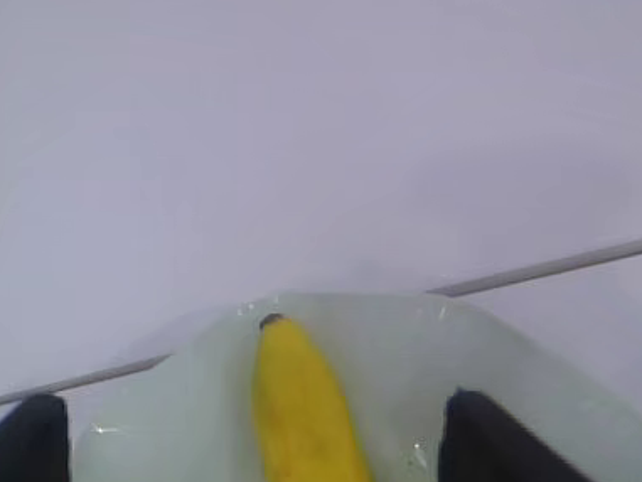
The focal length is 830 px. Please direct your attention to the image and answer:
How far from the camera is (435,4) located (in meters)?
0.495

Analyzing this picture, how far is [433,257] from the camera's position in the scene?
39.6 cm

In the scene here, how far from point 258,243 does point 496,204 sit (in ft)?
0.383

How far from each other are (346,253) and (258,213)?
0.049 meters

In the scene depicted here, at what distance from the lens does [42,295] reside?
38.1 centimetres

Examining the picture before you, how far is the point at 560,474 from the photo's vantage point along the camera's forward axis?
0.097 meters

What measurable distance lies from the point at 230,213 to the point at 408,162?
0.095 metres

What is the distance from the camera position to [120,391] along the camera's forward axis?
0.300 metres

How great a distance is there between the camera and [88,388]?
0.354 meters

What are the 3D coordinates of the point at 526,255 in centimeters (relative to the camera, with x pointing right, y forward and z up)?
(9.5, 39.7, -0.7)

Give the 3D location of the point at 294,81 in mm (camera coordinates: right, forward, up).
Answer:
(-15, 460, 89)

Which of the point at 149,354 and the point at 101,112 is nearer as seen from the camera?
the point at 149,354

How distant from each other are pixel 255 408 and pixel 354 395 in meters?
0.043

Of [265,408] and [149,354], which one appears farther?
[149,354]

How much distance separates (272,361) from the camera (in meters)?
0.303

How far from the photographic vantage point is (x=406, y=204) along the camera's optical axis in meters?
0.412

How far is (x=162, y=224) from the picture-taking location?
40.5 centimetres

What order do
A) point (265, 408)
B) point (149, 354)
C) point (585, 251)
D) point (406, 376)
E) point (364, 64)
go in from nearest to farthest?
point (265, 408) < point (406, 376) < point (149, 354) < point (585, 251) < point (364, 64)

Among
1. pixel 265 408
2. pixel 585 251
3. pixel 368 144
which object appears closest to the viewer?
pixel 265 408

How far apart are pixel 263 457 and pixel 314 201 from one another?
154 mm

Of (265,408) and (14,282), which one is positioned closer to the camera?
(265,408)

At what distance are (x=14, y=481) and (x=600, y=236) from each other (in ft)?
1.157

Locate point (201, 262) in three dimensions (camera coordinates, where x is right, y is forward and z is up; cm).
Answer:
(-5.7, 39.3, -1.0)
